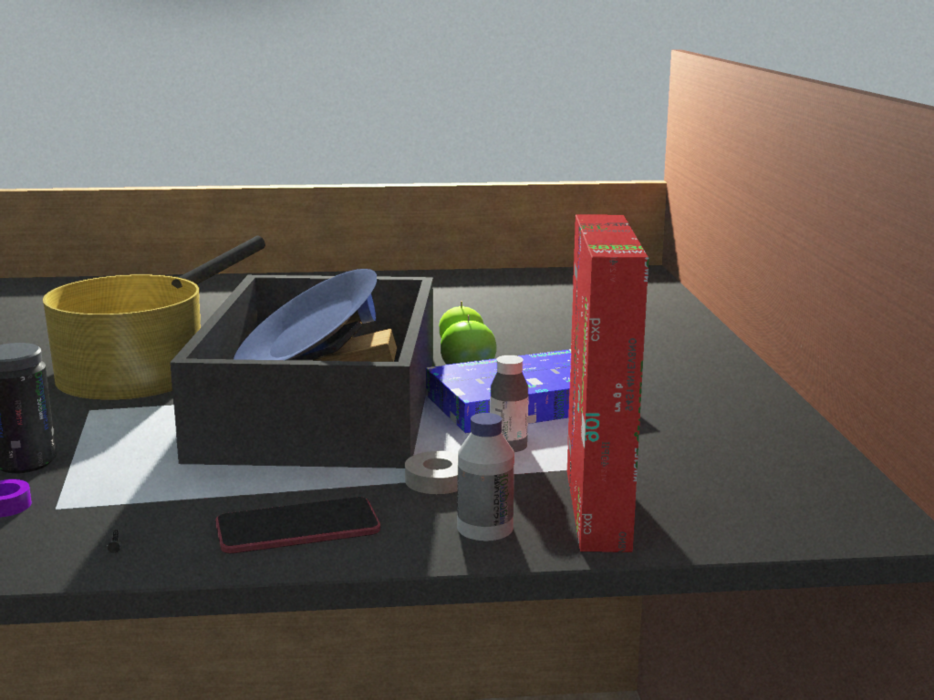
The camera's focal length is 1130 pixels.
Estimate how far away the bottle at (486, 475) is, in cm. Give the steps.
Physical size ≈ 12.3 cm
Edges: (486, 413), (486, 540)
Apparent size = 540 − 413 = 127 px
Distance from the camera = focal length × physical size / apparent size = 1130 × 12.3 / 127 = 109.4 cm
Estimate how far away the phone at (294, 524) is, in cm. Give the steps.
Physical size ≈ 15.3 cm
Edges: (218, 534), (375, 515)
Apparent size = √((375 − 218)² + (534 − 515)²) = 158 px
Distance from the camera = focal length × physical size / apparent size = 1130 × 15.3 / 158 = 109.4 cm
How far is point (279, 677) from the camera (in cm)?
235.5
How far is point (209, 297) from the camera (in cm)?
192.4
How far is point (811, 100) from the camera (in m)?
1.424
